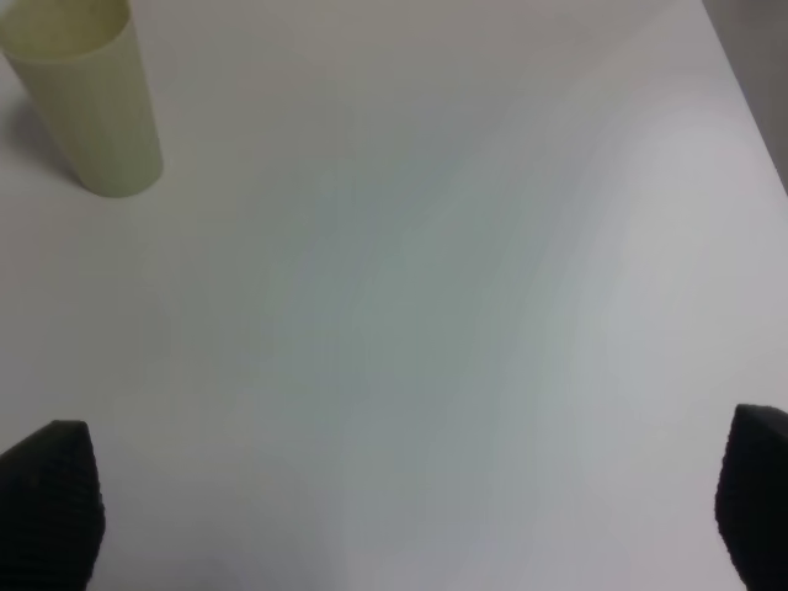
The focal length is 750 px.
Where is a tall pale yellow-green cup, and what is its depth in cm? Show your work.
Location: (72, 31)
Opposite edges: (36, 106), (145, 81)
Apparent size = √((145 - 36)² + (106 - 81)²) = 112 px
Actual size ≈ 5.9 cm
Depth = focal length · actual size / apparent size = 750 · 5.9 / 112 = 39.5 cm
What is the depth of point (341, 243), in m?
0.468
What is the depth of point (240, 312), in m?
0.429
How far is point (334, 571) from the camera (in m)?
0.345
